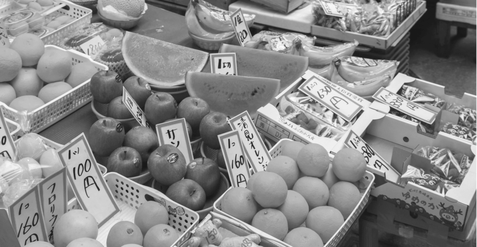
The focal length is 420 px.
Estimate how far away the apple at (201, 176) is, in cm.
149.5
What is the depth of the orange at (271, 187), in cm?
126.0
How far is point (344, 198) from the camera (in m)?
1.40
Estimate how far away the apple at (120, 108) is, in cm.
175.9
